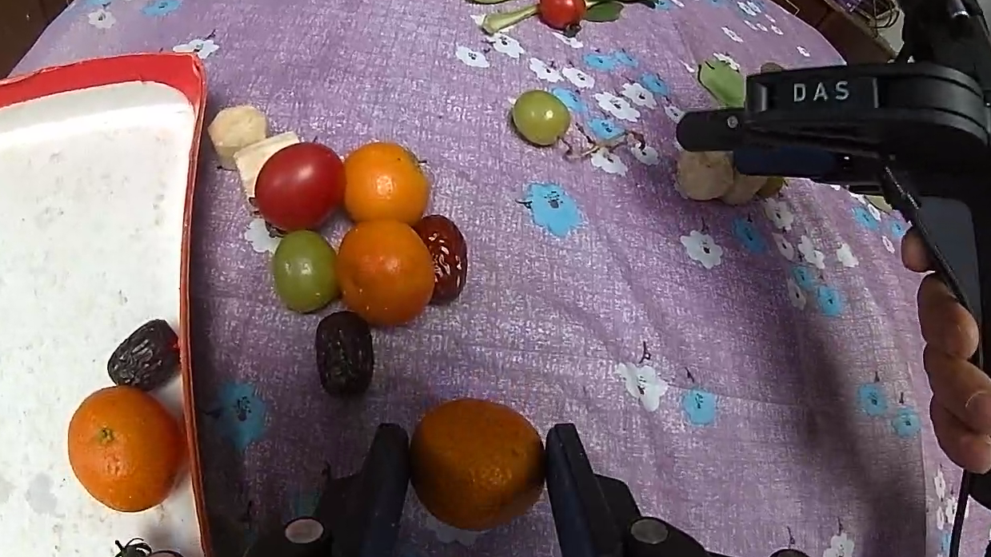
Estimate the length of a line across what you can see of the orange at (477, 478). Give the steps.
Physical size ≈ 3.3 cm
Opposite edges: (477, 399), (477, 531)
Size in the image = 531 - 399 = 132 px
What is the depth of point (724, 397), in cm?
19.5
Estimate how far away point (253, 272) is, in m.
0.168
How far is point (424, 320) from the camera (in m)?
0.177
